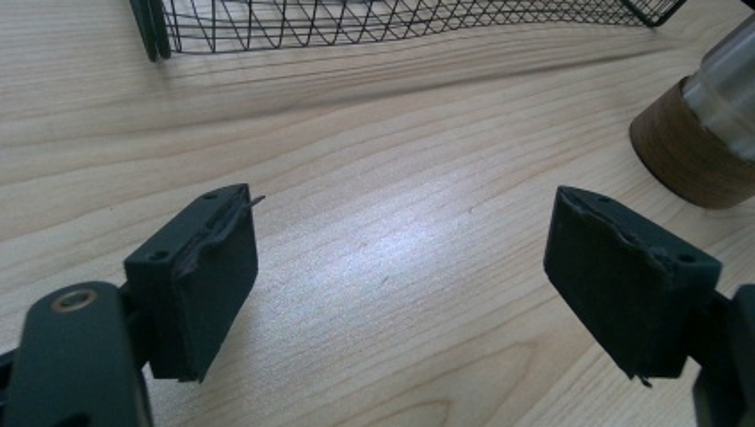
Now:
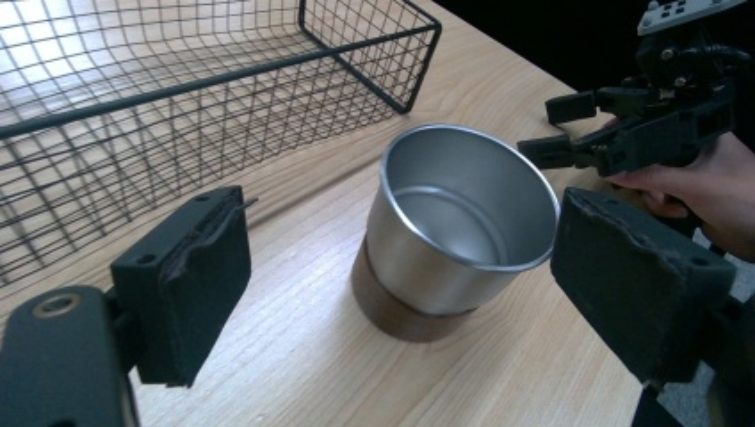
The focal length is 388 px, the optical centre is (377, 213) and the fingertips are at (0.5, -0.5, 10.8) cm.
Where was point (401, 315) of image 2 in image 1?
[710, 162]
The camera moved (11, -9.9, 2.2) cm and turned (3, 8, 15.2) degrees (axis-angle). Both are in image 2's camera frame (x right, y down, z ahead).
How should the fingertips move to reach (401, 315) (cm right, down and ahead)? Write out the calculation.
Match in image 1: (710, 162)
Lens distortion: small
With the camera's turn undone = (710, 162) rotated by (-3, -8, -15.2) degrees = (604, 117)
Shift in x = 604 - 401 = 203 px
Pixels from centre = 604 - 377 = 227 px
Depth = (focal length · move right - pixels from centre · move ahead) / shift = (388 · 11 - 227 · 2.2) / 203 = (4268 - 499.4) / 203 = 3768.6 / 203 = 18.6 cm
Right of the camera = (x - centre x) · depth / focal length = (401 - 377) · 18.6 / 388 = 1.2 cm
Down from the camera = (y - centre y) · depth / focal length = (315 - 213) · 18.6 / 388 = 4.9 cm
From the fingertips = (right, down, depth) - fingertips = (1.2, 4.9, 18.6) - (0.5, -0.5, 10.8) = (0.7, 5.4, 7.8) cm
If I closed now, would that point be between the fingertips? no
